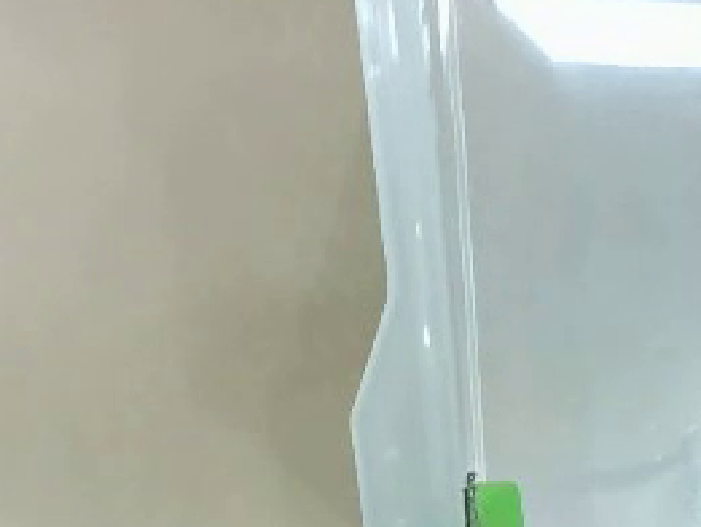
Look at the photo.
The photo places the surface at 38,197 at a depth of 22.0 centimetres.
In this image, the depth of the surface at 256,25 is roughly 20.1 centimetres.
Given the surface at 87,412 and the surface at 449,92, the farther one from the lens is the surface at 87,412.
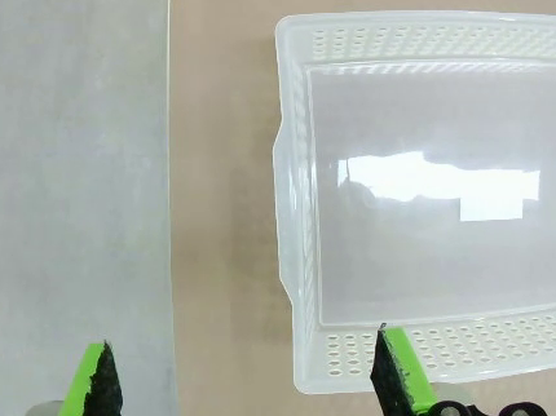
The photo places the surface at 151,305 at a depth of 120.9 centimetres.
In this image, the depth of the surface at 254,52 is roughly 30.9 centimetres.
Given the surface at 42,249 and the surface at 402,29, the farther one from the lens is the surface at 42,249.
